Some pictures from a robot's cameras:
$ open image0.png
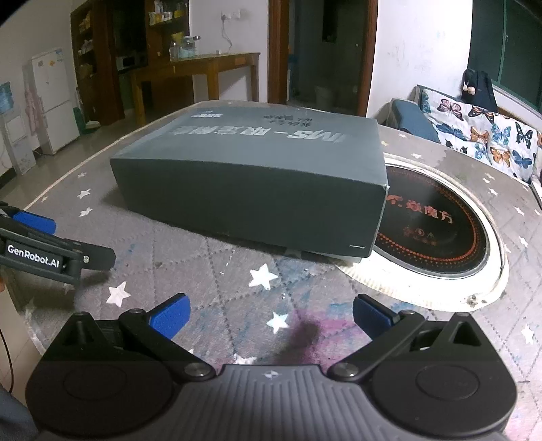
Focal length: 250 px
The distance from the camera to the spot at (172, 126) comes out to 10.8 inches.
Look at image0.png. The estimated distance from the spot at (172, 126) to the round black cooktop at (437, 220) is 13.7 inches.
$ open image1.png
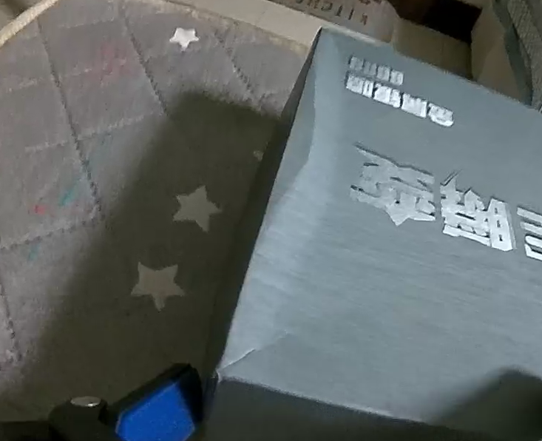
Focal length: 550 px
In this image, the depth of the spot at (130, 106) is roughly 10.2 inches.
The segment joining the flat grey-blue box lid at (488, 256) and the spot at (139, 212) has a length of 5.4 inches.
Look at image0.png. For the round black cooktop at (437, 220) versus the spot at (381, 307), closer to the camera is the spot at (381, 307).
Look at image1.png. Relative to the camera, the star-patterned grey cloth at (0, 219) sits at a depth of 8.1 inches.
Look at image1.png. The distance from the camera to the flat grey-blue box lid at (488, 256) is 6.4 inches.
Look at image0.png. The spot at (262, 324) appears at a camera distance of 6.6 inches.
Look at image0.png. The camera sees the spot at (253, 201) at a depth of 7.6 inches.
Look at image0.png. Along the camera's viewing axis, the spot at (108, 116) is 105.0 inches out.
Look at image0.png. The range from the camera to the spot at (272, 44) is 62.6 inches.
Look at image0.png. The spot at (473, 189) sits 12.7 inches from the camera.
